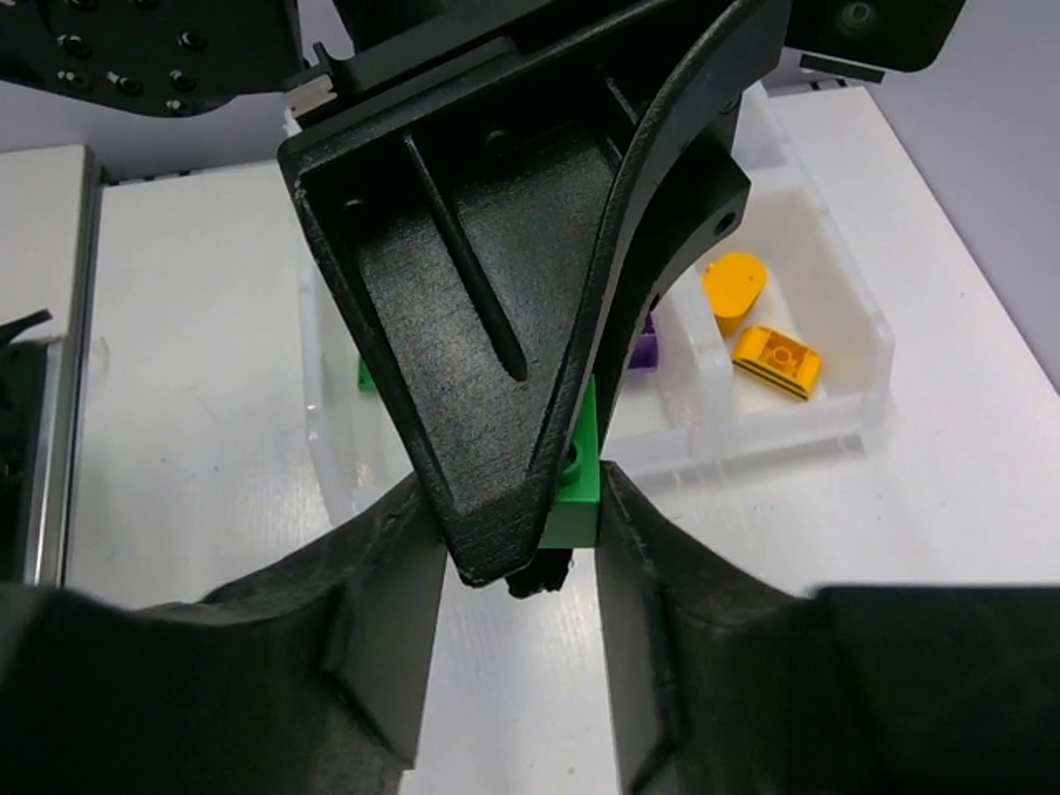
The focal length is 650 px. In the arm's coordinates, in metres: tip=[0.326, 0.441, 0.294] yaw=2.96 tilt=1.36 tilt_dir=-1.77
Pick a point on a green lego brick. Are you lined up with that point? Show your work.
Green lego brick: pixel (575, 509)
Going straight down, the gripper lands at: (519, 474)
Gap right in the picture ≈ 0.011 m
Gap up in the picture ≈ -0.014 m
Picture right, in the arm's axes = (cos(yaw), sin(yaw)) = (cos(2.96), sin(2.96)) = (-0.984, 0.181)
Picture up, in the arm's axes = (-sin(yaw), cos(yaw)) = (-0.181, -0.984)
Move = gap right · picture right + gap up · picture up = 0.011 · (-0.984, 0.181) + (-0.014) · (-0.181, -0.984) = (-0.008, 0.016) m
Target = tip + move = (0.326, 0.441) + (-0.008, 0.016) = (0.318, 0.457) m
Length of the move = √((-0.008)² + 0.016²) = 0.018 m
Lined up (within 0.02 m)? 0.018 < 0.02, so yes
